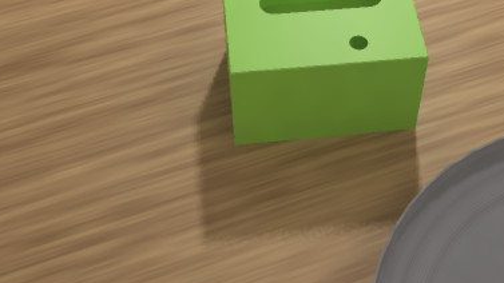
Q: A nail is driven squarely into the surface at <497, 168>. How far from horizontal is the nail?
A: Approx. 65°.
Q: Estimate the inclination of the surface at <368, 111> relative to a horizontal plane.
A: Approx. 90°.
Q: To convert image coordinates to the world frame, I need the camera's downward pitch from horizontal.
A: Approx. 55°.
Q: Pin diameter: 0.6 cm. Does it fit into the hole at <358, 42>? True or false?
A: True.
